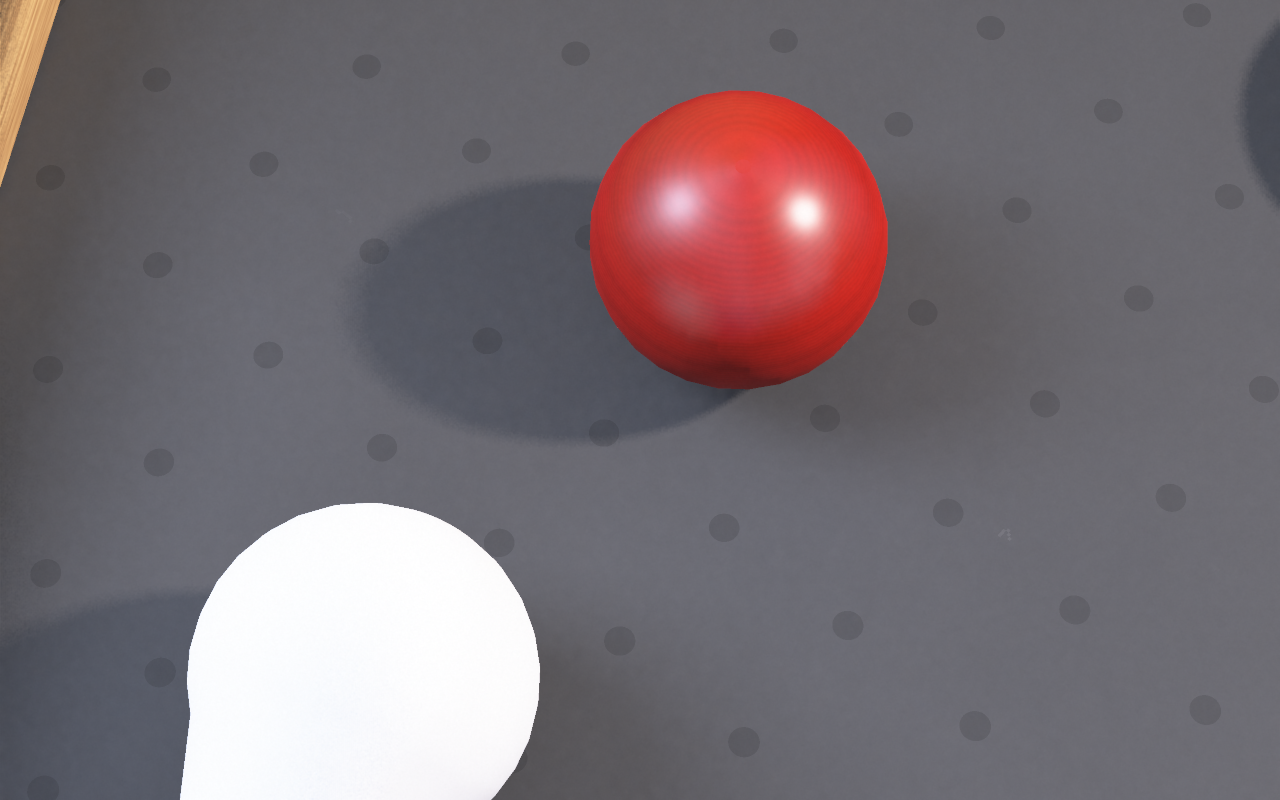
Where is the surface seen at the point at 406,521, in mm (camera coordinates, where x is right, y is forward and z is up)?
(-31, 392, -16)

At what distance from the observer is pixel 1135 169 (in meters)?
0.46

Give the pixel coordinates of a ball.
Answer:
(738, 240)

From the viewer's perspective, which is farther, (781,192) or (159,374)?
(159,374)

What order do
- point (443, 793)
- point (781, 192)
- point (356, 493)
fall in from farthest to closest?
point (356, 493), point (781, 192), point (443, 793)

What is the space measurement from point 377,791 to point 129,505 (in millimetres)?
78

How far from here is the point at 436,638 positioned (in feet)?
1.25

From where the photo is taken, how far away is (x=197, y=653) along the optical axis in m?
0.39

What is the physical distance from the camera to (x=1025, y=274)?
45.2 centimetres

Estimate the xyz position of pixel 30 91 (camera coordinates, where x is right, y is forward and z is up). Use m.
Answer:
(-0.094, 0.464, 0.048)

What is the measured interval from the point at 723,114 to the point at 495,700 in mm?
90

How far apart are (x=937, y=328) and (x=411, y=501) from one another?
0.08 meters

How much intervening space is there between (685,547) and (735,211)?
0.05 m

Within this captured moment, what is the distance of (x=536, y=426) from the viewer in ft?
1.45

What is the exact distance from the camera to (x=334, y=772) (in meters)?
0.38

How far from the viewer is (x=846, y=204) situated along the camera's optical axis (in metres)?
0.41

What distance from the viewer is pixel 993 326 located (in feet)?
1.47

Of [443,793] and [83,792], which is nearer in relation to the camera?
[443,793]
